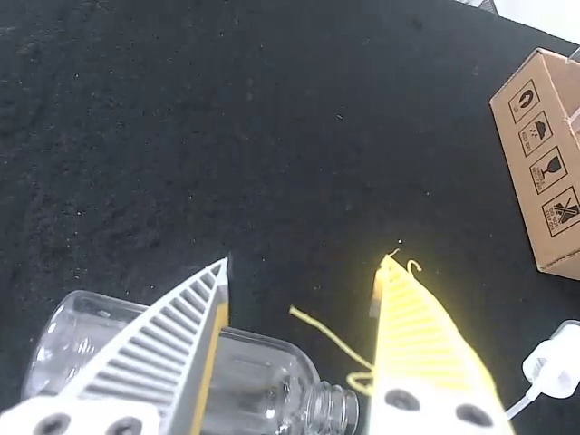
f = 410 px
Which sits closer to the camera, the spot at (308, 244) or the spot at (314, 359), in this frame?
The spot at (314, 359)
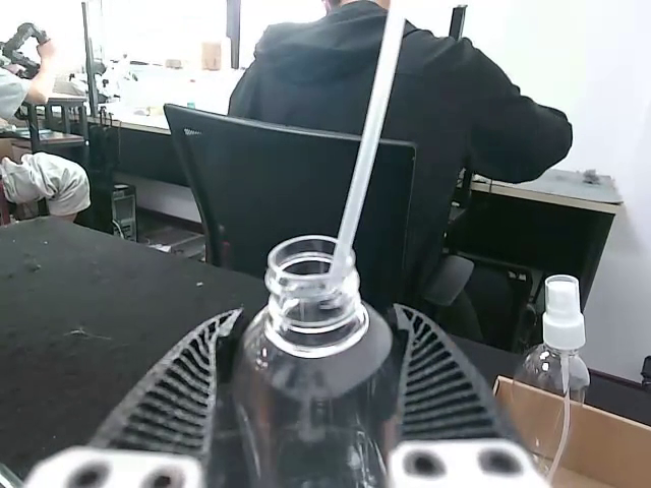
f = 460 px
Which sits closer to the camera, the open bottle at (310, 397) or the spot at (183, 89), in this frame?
The open bottle at (310, 397)
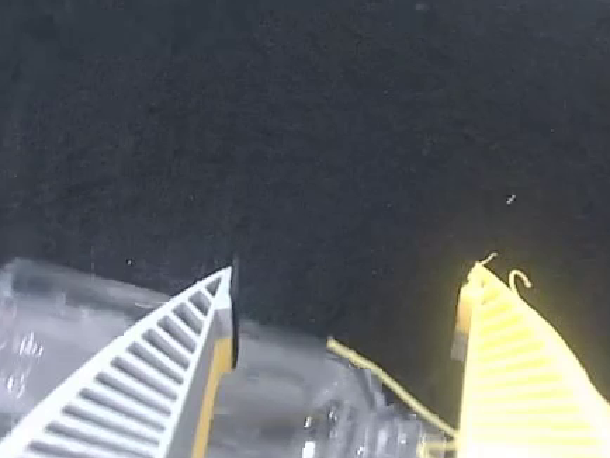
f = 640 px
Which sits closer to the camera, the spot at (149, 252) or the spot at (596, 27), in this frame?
The spot at (149, 252)
